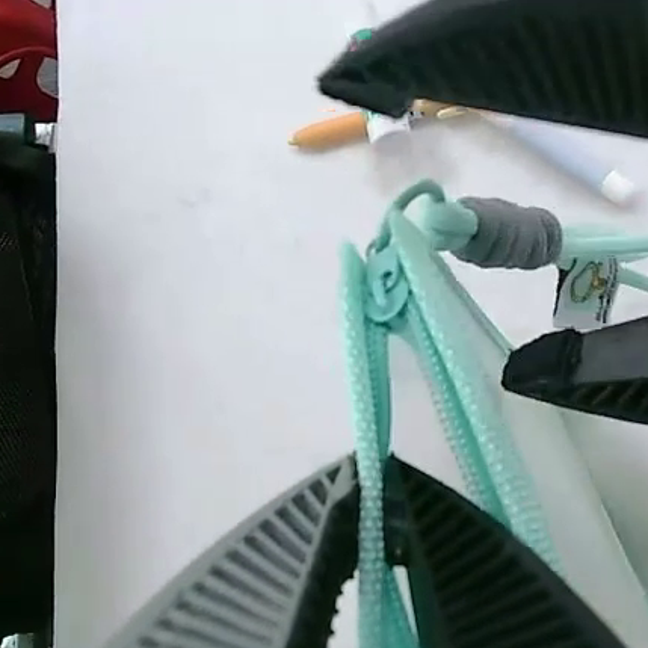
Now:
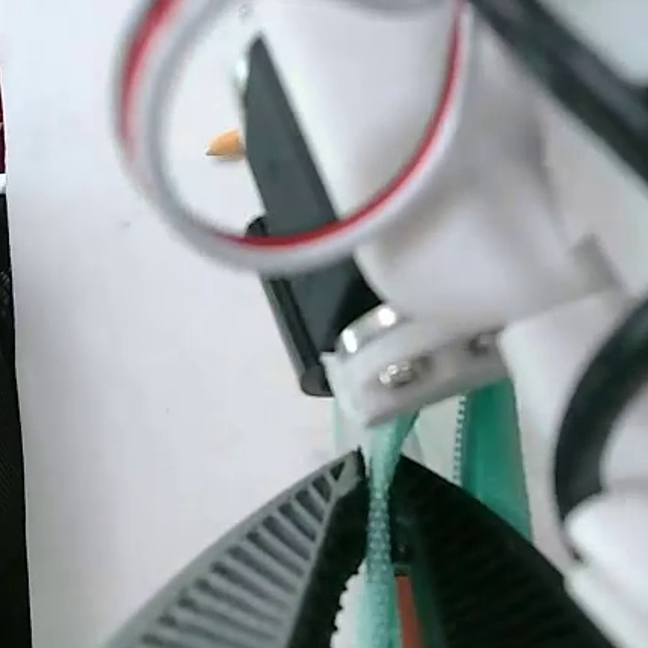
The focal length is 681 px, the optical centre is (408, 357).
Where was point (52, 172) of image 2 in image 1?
[111, 136]
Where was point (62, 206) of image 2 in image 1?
[120, 173]
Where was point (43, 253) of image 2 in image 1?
[94, 219]
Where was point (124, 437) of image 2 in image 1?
[169, 423]
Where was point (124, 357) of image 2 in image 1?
[176, 340]
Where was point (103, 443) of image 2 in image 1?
[145, 426]
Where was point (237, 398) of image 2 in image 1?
[299, 400]
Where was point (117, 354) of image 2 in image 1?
[168, 336]
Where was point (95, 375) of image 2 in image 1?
[143, 355]
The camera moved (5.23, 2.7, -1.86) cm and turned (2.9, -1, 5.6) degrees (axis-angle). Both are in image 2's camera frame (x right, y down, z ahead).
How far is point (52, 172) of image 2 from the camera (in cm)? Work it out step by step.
Match in image 1: (111, 136)
Lens distortion: small
Corrected for the turn = (111, 136) rotated by (-2.9, 1, -5.6) degrees = (111, 204)
Shift in x = 111 - 52 = 59 px
Pixels from centre = 111 - 408 = -297 px
Depth = (focal length · move right - pixels from centre · move ahead) / shift = (681 · 5.23 - (-297) · (-1.86)) / 59 = (3561.63 - 552.42) / 59 = 3009.21 / 59 = 51.0 cm
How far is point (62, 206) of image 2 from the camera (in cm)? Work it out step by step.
Match in image 1: (120, 173)
Lens distortion: small
Corrected for the turn = (120, 173) rotated by (-2.9, 1, -5.6) degrees = (122, 238)
Shift in x = 122 - 62 = 60 px
Pixels from centre = 122 - 408 = -286 px
Depth = (focal length · move right - pixels from centre · move ahead) / shift = (681 · 5.23 - (-286) · (-1.86)) / 60 = (3561.63 - 531.96) / 60 = 3029.67 / 60 = 50.5 cm
